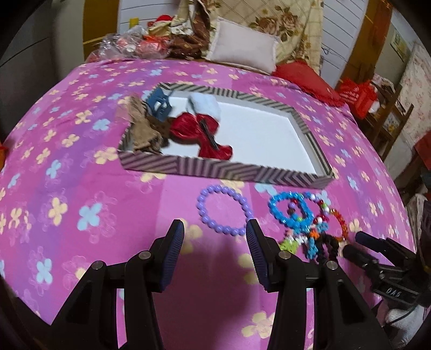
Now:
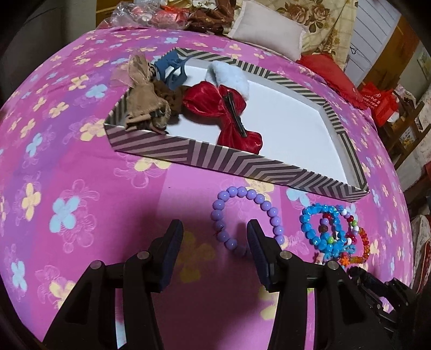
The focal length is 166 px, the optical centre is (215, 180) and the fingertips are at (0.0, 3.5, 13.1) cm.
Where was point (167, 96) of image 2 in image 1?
[158, 127]
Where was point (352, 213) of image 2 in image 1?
[322, 198]
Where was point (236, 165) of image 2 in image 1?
[212, 170]
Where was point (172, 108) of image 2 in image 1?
[163, 136]
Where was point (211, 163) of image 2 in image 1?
[195, 171]
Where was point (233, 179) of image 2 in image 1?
[211, 180]
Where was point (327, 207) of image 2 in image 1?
[293, 194]
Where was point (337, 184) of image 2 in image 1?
[298, 174]
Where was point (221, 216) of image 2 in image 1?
[203, 206]
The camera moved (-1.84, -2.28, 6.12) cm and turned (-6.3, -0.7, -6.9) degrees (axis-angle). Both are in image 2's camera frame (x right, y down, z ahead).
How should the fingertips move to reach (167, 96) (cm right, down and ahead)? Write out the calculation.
In image 1: (158, 127)
Lens distortion: too large to triangulate
Depth ~ 14.6 cm
Right of the camera ~ -4.8 cm
Down from the camera ~ -8.5 cm
Offset = (right, down, depth) - fingertips = (-4.8, -8.5, 14.6) - (0.0, 3.5, 13.1) = (-4.8, -12.0, 1.5) cm
Between the fingers? no
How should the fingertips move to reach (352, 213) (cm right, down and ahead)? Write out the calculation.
In image 1: (322, 198)
Lens distortion: too large to triangulate
Depth ~ 18.4 cm
Right of the camera ~ 20.6 cm
Down from the camera ~ 4.9 cm
Offset = (right, down, depth) - fingertips = (20.6, 4.9, 18.4) - (0.0, 3.5, 13.1) = (20.6, 1.4, 5.3) cm
Between the fingers? no
